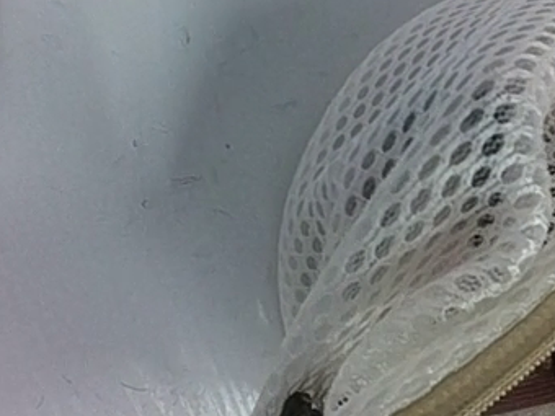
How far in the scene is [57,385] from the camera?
0.130 m

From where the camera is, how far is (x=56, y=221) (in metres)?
0.126

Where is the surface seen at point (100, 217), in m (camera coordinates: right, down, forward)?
(-0.042, 0.003, 0.129)

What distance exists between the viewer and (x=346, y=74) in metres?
0.146

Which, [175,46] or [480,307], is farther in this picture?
[175,46]

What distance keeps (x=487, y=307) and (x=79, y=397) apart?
4.07 inches

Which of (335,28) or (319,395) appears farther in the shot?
(335,28)

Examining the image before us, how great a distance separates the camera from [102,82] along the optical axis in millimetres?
126

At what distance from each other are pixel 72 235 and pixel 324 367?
0.071 m

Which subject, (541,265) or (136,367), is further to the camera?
(136,367)

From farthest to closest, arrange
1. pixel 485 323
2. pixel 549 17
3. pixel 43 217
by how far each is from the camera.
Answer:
pixel 43 217 > pixel 549 17 > pixel 485 323

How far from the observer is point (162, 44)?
0.129 metres

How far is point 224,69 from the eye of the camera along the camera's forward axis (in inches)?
5.32

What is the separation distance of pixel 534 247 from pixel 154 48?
0.315 feet

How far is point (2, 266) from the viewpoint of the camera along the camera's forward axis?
0.402 feet

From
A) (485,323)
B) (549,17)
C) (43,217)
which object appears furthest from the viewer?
(43,217)

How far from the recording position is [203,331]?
0.141 m

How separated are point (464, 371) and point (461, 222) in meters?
0.025

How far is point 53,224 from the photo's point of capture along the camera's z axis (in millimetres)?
126

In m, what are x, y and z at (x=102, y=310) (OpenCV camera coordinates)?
(-0.043, 0.026, 0.132)

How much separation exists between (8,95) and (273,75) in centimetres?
6.6

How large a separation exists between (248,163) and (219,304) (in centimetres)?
3.7

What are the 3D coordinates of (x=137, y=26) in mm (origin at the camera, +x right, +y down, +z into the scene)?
(-34, -43, 127)
